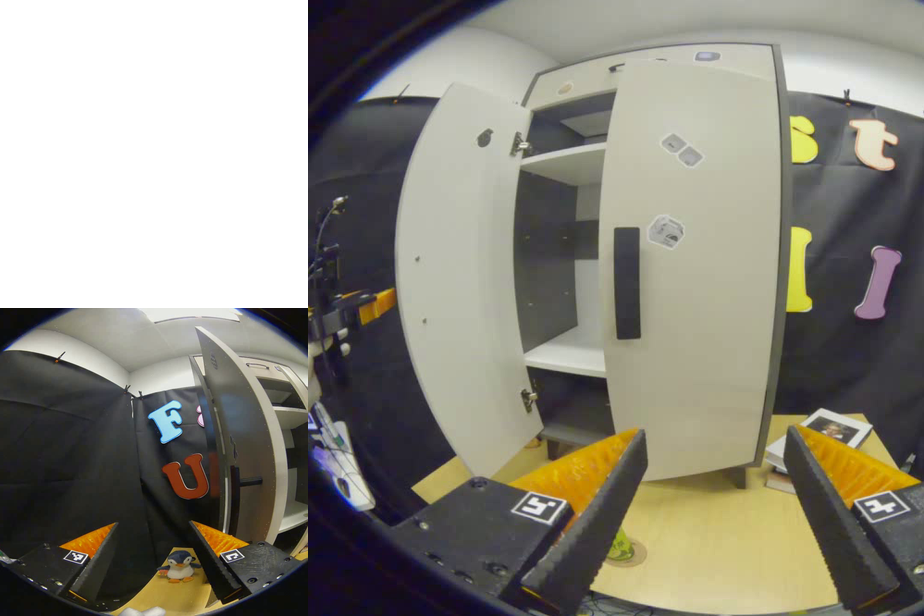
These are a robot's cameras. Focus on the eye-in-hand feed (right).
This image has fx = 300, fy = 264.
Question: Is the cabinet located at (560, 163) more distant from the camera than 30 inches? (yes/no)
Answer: No.

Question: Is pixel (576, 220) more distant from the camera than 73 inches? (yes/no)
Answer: No.

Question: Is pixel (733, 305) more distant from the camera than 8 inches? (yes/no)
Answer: Yes.

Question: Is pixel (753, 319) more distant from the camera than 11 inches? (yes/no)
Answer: Yes.

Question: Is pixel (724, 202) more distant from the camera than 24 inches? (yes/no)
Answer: No.

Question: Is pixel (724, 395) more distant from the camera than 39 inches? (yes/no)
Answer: No.

